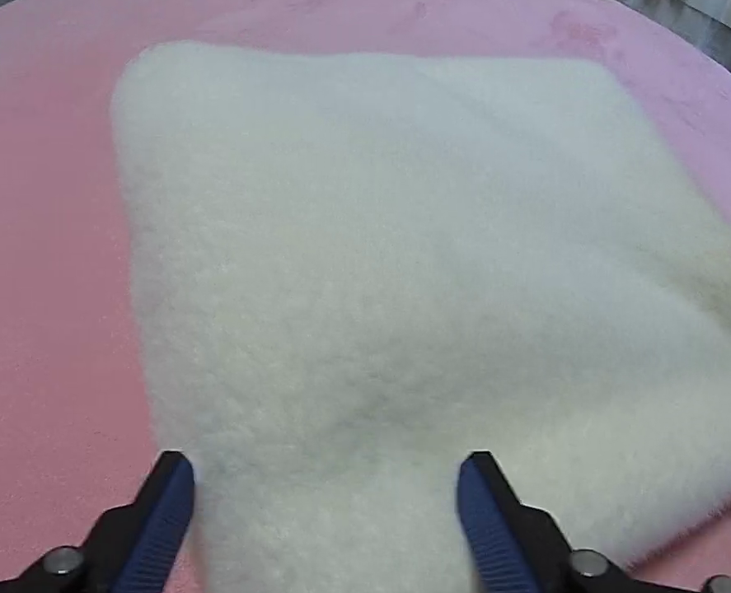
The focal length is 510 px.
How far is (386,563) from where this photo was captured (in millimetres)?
115

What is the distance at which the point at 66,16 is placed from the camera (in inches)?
26.41

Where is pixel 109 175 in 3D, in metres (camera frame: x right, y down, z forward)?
(-0.182, -0.091, 0.326)

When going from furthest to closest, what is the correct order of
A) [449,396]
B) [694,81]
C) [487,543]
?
1. [694,81]
2. [449,396]
3. [487,543]

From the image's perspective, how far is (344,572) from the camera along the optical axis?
0.371 feet

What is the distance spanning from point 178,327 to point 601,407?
143 millimetres

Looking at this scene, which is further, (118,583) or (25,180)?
(25,180)

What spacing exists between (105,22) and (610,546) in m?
0.816

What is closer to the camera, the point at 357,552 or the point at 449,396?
the point at 357,552

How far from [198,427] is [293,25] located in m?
0.507

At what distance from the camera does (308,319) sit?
0.155 m

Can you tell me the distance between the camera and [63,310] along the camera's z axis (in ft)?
0.781

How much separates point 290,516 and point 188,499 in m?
0.028

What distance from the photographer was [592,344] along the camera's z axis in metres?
0.168

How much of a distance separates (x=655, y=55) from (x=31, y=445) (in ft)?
2.227

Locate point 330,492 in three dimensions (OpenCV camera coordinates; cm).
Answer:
(-0.9, 5.2, 12.7)

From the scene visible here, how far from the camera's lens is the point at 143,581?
0.076m

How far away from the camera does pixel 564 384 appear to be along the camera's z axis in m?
0.157

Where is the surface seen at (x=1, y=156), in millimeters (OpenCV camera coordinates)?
(-331, -138, 368)

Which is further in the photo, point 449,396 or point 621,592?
point 449,396

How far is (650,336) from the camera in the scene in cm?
17.7

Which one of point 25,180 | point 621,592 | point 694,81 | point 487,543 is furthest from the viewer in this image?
point 694,81

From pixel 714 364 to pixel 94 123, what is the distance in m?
0.473
